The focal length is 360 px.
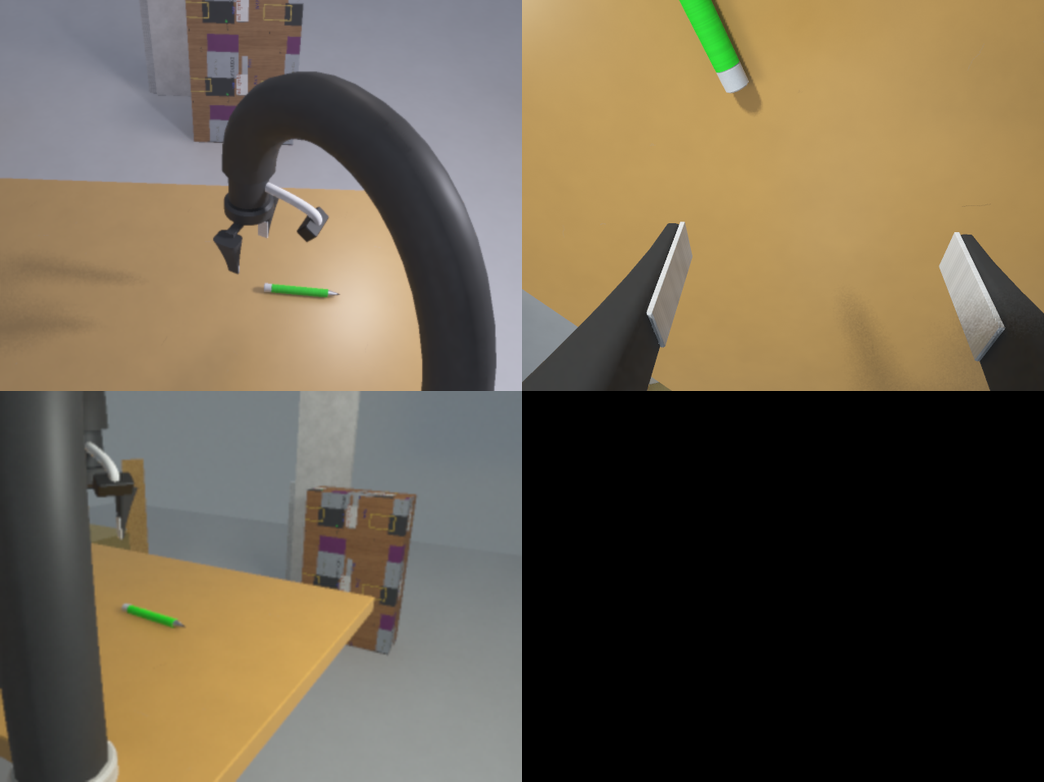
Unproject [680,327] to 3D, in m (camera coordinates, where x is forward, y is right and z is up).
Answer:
(0.388, -0.111, -0.144)

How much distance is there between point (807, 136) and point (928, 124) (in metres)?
0.078

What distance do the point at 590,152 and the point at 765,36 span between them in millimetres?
149

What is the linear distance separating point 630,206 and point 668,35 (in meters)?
0.140

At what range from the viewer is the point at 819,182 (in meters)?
0.262

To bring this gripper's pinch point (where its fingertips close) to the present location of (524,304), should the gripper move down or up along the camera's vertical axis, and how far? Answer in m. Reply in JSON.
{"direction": "down", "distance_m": 0.540}

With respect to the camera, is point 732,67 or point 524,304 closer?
point 732,67

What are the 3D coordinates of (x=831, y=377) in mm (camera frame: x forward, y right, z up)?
(447, 61, -228)

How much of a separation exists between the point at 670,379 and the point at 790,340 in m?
0.186

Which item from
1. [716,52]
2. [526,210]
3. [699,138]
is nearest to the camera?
[716,52]

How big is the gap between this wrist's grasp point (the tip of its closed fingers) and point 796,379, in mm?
397

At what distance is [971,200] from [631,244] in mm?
278

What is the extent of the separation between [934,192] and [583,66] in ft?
0.821

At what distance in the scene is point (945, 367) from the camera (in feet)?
1.391

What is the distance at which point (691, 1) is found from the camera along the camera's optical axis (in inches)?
6.99

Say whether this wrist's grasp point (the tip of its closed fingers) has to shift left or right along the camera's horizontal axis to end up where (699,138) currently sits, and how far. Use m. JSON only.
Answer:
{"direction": "left", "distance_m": 0.069}

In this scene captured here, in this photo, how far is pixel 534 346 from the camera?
206.1cm

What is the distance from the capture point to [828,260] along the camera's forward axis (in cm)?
31.4

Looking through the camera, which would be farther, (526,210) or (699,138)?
(526,210)

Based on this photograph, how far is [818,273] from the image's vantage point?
32.6 centimetres

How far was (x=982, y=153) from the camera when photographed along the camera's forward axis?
0.799 ft

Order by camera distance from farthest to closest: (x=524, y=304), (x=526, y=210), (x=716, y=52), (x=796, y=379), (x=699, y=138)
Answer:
(x=524, y=304), (x=796, y=379), (x=526, y=210), (x=699, y=138), (x=716, y=52)

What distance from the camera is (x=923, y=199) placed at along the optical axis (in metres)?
0.270

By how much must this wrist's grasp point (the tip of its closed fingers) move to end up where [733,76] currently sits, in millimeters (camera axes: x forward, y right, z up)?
(77, -40, 84)

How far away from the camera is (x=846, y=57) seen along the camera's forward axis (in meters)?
0.207

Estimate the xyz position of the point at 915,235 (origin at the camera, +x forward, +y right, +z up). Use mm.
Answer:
(292, 109, -32)

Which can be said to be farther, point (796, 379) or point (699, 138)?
point (796, 379)
